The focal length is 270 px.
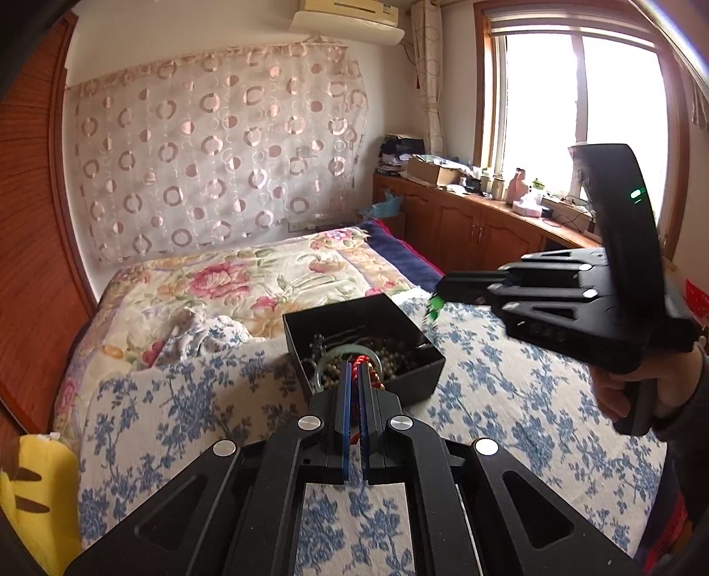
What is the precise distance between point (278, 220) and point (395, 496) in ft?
6.77

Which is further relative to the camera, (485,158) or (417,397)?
(485,158)

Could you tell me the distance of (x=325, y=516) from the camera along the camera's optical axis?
0.542 feet

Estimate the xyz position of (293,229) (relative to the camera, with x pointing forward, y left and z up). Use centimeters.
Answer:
(208.1, 48.2, 57.5)

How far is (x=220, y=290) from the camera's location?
3.170 feet

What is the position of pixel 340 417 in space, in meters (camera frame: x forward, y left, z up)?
(0.082, 0.004, -0.037)

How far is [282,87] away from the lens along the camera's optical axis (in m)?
1.44

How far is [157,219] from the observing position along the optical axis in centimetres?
150.5

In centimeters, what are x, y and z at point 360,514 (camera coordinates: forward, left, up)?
(16.8, -0.5, -16.8)

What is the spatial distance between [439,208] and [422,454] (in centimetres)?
176.1

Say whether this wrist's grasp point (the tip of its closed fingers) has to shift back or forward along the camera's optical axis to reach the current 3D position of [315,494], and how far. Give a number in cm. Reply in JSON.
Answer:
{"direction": "forward", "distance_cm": 5.1}

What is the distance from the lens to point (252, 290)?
97.1cm

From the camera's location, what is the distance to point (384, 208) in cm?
183.4

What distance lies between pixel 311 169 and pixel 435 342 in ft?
6.27

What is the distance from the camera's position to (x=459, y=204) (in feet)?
4.81

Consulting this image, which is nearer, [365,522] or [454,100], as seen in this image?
[365,522]

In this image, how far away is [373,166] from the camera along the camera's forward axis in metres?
2.10

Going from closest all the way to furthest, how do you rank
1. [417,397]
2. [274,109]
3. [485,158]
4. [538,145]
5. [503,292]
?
1. [503,292]
2. [417,397]
3. [538,145]
4. [274,109]
5. [485,158]

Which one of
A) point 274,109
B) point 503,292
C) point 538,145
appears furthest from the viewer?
point 274,109

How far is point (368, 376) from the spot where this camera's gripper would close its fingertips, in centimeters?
2.5

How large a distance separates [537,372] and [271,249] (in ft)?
3.99

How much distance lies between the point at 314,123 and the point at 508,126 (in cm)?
142.8

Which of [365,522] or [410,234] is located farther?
[410,234]

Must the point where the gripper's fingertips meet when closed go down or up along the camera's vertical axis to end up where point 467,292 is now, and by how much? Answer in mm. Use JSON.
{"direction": "up", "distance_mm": 41}

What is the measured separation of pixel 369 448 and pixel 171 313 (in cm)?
100.6

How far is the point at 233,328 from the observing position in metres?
0.71

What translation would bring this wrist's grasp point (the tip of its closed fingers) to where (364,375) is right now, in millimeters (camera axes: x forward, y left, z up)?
(-22, -4, 5)
